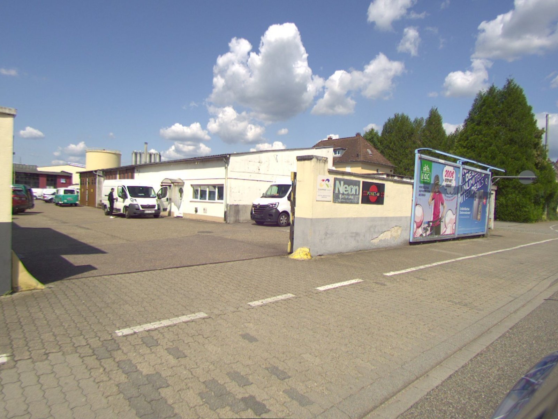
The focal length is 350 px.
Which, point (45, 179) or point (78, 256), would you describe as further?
point (45, 179)

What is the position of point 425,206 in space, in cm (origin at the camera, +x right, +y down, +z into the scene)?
(497, -9, 1221)

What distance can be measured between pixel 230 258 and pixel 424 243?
776cm

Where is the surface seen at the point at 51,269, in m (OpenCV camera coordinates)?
(-3.96, 1.01, 5.77)

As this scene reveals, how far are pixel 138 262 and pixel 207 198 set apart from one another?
1374cm

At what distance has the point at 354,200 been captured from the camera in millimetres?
9371

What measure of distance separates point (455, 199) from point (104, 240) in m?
12.9

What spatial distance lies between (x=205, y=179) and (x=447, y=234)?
12.9 metres

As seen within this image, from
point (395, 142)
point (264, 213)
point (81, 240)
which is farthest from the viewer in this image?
point (395, 142)

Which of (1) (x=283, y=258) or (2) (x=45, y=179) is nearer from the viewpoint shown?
(1) (x=283, y=258)

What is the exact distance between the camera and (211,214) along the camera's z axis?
19750 millimetres

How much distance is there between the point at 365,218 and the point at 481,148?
3183 cm

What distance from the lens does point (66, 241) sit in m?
9.70

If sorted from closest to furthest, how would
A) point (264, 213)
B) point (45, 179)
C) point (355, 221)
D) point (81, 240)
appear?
point (355, 221) < point (81, 240) < point (264, 213) < point (45, 179)

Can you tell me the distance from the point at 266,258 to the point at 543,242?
14034mm

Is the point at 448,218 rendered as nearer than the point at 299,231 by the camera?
No

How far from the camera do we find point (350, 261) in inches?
314

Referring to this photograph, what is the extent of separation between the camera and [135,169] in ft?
92.1

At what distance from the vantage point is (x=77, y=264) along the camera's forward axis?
6.38 m

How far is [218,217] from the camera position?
19275 mm

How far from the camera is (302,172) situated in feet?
27.9

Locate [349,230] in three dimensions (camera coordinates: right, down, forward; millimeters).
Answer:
(1862, 546, 9334)

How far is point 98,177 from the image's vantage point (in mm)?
33938
